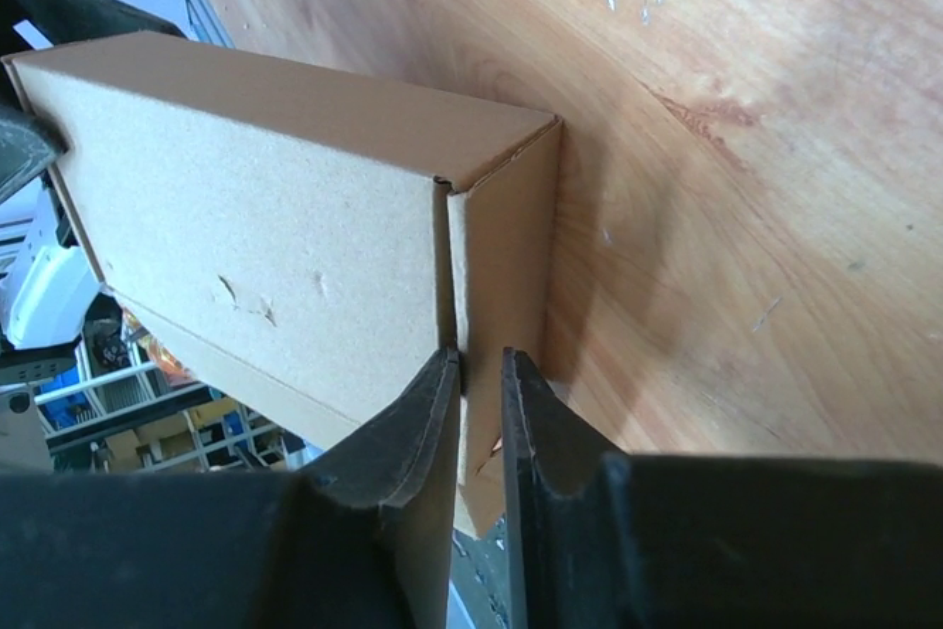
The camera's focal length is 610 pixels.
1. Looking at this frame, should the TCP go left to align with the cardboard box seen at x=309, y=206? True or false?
true
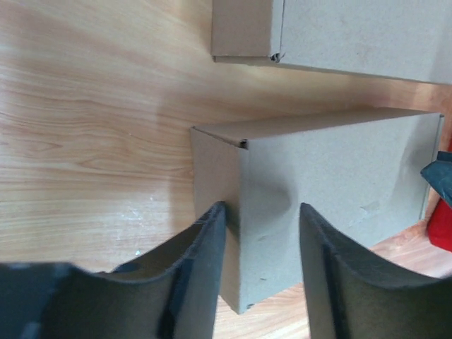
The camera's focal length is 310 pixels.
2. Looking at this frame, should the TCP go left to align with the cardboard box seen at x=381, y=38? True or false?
false
